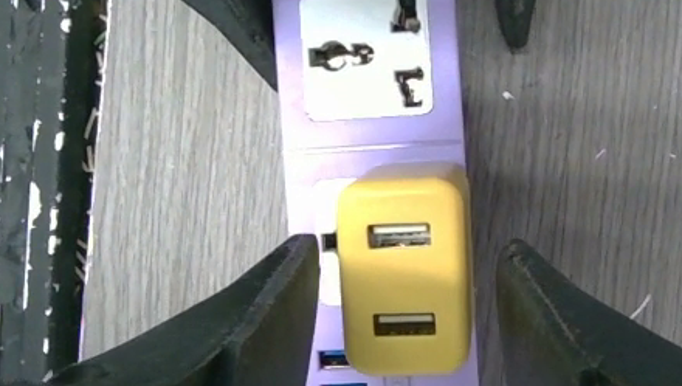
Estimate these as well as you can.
[request] depth from camera for pixel 228,137
I need it in millimetres. Use a full sentence.
[reply] From the lens, pixel 228,137 is about 215 millimetres away.
[request] How far apart, point to point, are pixel 228,137 and pixel 551,22 in millimetres? Use a full sentence.
[reply] The distance of pixel 228,137 from pixel 551,22 is about 106 millimetres.
[request] For this image, determine the depth of pixel 230,174. I need it in millimetres. Use a full sentence.
[reply] The z-distance from the camera to pixel 230,174 is 216 millimetres.
[request] What is the depth value of pixel 59,58 in millimetres? Use a full sentence.
[reply] Pixel 59,58 is at a depth of 222 millimetres.
[request] Distance of pixel 482,115 from camera < 500 millimetres? Yes or no?
[reply] Yes
[request] How far is pixel 59,58 located from pixel 79,51 in millimetres? Use a full sentence.
[reply] Measured in 3D, the distance from pixel 59,58 to pixel 79,51 is 7 millimetres.
[request] What distance separates pixel 631,98 from the camera in millimetres? Use a full sentence.
[reply] Relative to the camera, pixel 631,98 sits at a depth of 193 millimetres.
